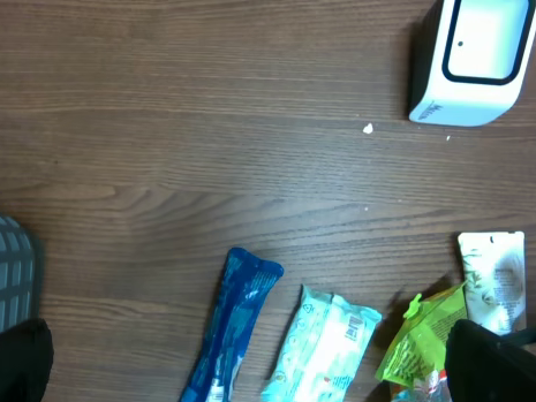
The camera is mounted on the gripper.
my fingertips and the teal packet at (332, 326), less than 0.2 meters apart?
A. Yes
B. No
B.
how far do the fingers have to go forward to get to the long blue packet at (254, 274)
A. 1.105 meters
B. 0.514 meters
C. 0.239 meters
C.
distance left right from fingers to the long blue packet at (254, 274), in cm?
1.0 centimeters to the right
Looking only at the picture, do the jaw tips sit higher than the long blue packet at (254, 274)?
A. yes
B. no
B.
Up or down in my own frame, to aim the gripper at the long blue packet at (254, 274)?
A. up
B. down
B.
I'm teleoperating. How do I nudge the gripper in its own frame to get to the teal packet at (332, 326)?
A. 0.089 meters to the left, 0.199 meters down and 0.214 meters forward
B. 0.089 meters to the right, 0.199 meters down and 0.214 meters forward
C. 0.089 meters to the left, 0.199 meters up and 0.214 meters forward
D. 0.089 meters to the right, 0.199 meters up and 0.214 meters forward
B.
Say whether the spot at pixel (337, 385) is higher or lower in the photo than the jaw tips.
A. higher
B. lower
B.
